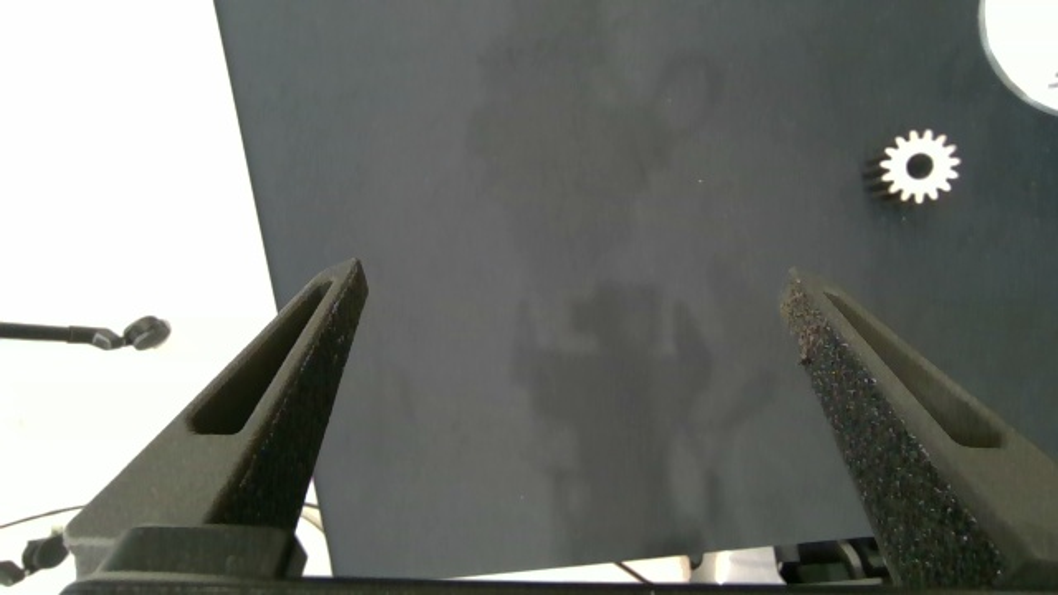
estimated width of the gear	44 millimetres
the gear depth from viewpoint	320 millimetres
